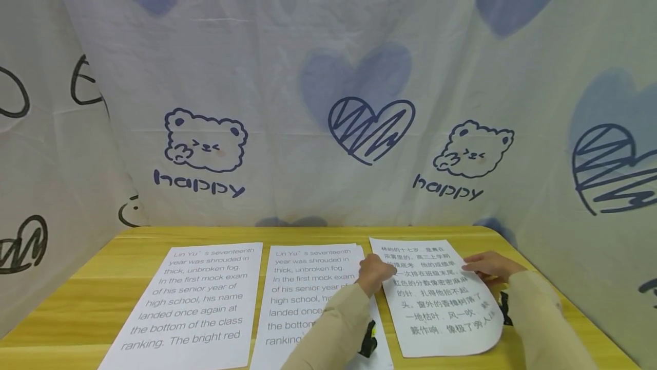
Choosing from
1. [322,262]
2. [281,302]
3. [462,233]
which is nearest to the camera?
[281,302]

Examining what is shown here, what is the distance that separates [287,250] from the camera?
0.618 metres

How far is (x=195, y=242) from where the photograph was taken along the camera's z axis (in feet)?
2.098

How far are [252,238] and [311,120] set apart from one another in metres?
0.360

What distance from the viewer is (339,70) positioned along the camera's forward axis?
1.617 feet

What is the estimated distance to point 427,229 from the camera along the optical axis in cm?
72.5

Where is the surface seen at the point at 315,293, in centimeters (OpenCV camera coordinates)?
(-3.0, 23.7, 51.0)

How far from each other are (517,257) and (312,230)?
0.523 metres

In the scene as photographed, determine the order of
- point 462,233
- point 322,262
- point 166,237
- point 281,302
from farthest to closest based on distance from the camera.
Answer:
point 462,233, point 166,237, point 322,262, point 281,302

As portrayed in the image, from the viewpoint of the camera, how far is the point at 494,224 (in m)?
0.759

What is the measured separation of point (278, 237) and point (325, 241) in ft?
0.400

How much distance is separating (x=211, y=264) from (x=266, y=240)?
135mm

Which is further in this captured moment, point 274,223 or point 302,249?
point 274,223

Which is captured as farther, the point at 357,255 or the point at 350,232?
the point at 350,232

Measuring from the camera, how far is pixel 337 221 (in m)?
0.708

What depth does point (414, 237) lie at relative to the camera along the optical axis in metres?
0.684

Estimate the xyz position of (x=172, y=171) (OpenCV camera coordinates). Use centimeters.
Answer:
(-36.8, -3.6, 60.1)

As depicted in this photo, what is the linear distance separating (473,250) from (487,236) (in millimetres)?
93

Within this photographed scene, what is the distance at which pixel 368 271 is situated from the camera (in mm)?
424

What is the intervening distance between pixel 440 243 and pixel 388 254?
0.155 metres

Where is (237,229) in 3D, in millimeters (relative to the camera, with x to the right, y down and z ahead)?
(-249, 132, 689)

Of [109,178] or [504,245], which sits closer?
[109,178]

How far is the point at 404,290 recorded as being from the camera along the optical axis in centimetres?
53.1
